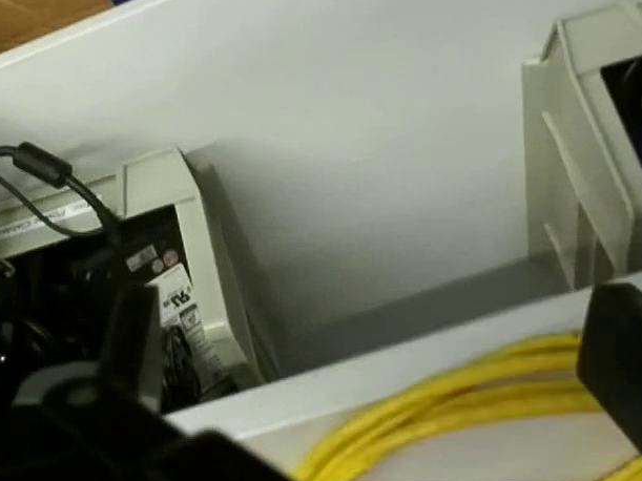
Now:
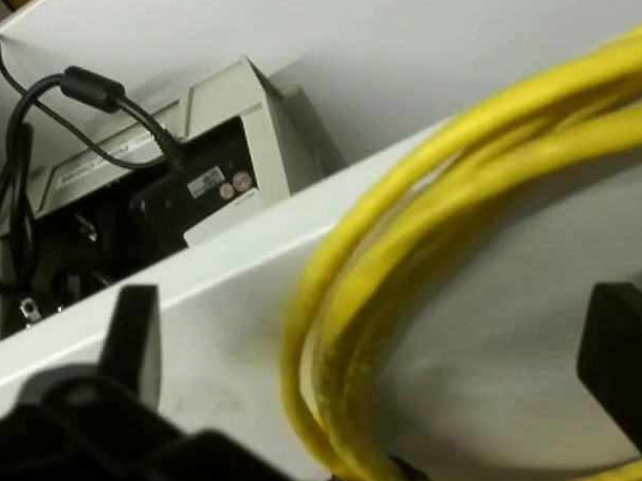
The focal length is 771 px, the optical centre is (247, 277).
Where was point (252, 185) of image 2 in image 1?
[179, 262]
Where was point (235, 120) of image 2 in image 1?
[170, 207]
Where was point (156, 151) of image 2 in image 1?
[94, 223]
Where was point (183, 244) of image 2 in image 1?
hidden
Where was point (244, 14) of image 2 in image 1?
[175, 103]
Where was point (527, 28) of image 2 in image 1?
[402, 145]
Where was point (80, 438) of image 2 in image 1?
on the gripper
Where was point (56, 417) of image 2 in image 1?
on the gripper
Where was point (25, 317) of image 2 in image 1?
out of view
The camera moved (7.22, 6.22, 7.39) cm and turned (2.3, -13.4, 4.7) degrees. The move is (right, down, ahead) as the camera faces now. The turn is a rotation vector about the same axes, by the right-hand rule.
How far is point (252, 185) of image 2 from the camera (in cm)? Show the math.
Same point in image 1: (179, 262)
Lens distortion: small
Without the rotation = (179, 262) rotated by (-2.3, 13.4, -4.7) degrees = (360, 291)
Disparity in x = 360 − 252 = 108 px
Pixels from centre = 360 − 247 = 113 px
Depth = (focal length × move right − pixels from centre × move ahead) / disparity = (771 × 7.22 − 113 × 7.39) / 108 = (5566.62 − 835.07) / 108 = 4731.55 / 108 = 43.8 cm
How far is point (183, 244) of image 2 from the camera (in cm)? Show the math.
Same point in image 1: hidden, so can't triangulate
Depth by eye ≈ 45.3 cm
